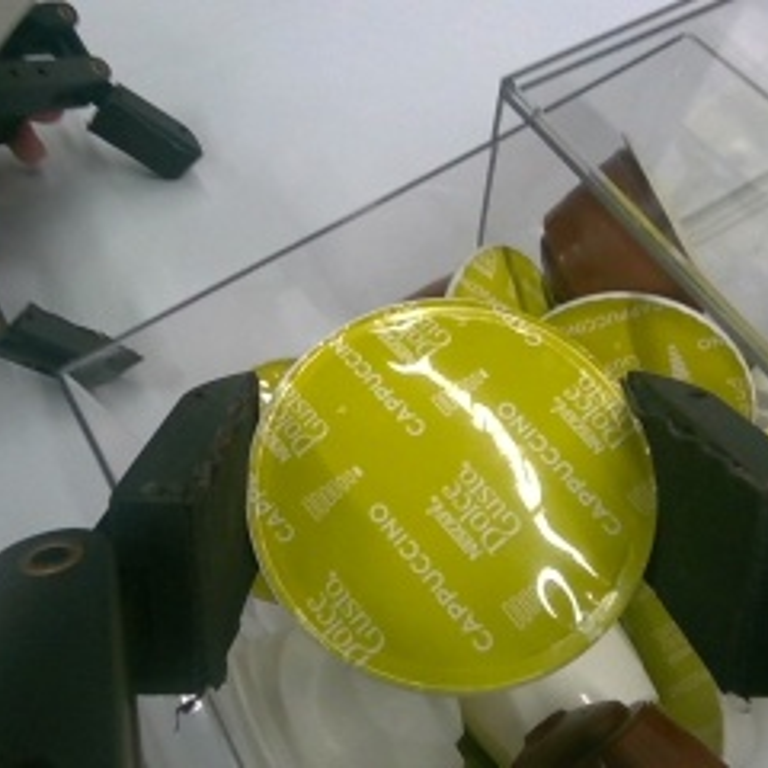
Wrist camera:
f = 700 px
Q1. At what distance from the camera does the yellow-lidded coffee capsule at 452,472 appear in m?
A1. 0.088

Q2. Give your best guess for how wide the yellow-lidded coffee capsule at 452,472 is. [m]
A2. 0.052

